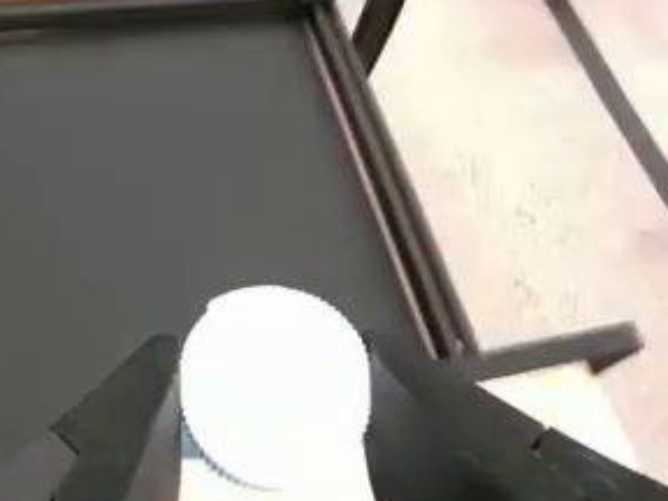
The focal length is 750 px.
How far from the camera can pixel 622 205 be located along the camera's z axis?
5.942ft

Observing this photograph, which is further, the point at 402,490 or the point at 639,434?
the point at 639,434

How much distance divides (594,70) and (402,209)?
165.6cm

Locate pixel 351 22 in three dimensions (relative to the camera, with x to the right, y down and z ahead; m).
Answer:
(0.014, -0.203, 0.675)

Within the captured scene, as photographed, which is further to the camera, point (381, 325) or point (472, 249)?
point (472, 249)

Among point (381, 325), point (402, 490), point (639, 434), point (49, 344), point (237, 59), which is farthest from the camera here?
point (639, 434)

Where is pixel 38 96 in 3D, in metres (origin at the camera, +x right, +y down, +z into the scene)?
(-0.210, -0.110, 0.506)

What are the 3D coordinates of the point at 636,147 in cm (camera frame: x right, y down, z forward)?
(69.6, -24.4, 191.2)

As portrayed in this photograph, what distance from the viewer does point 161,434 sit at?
0.077 meters

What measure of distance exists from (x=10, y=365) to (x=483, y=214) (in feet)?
4.527

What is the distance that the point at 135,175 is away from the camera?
1.629ft

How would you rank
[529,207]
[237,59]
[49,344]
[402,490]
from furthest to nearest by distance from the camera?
[529,207], [237,59], [49,344], [402,490]

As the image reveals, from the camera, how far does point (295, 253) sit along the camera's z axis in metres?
0.503

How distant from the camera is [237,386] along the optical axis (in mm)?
101

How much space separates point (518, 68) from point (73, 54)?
1.580m

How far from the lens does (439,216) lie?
165.9 cm

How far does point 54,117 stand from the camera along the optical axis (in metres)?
0.501

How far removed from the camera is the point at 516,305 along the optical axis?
160.2 centimetres

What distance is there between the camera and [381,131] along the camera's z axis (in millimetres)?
549

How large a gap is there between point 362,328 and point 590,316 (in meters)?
1.253

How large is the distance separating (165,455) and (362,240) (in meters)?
0.444

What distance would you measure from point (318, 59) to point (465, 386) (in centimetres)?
52.9

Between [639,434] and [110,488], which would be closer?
[110,488]
